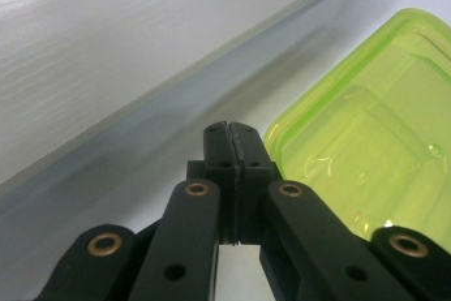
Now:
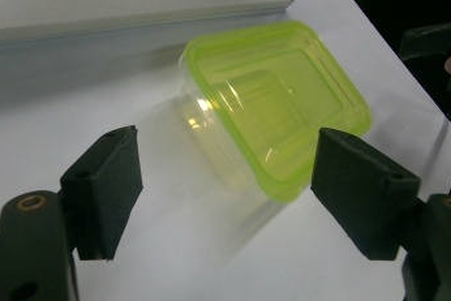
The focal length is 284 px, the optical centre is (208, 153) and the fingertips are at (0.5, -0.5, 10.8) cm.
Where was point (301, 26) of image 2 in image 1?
[414, 14]
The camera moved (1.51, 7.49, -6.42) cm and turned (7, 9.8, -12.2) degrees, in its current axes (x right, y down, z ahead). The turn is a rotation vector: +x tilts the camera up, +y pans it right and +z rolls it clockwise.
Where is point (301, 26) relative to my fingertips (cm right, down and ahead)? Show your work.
Same point in image 1: (414, 14)
Lens distortion: small
With the camera's turn undone = (414, 14) rotated by (-7, -9.8, 12.2) degrees = (359, 101)
Parallax in y = 101 - 26 = 75 px
Pixels from centre = 101 - 153 = -52 px
Depth = (focal length * move down - pixels from centre * move ahead) / parallax = (284 * 7.49 - (-52) * (-6.42)) / 75 = (2127.16 - 333.84) / 75 = 1793.32 / 75 = 23.9 cm
Right of the camera ~ 7.9 cm
Down from the camera ~ -10.9 cm
Offset = (right, down, depth) - fingertips = (7.9, -10.9, 23.9) - (0.5, -0.5, 10.8) = (7.4, -10.4, 13.1) cm
Between the fingers? no
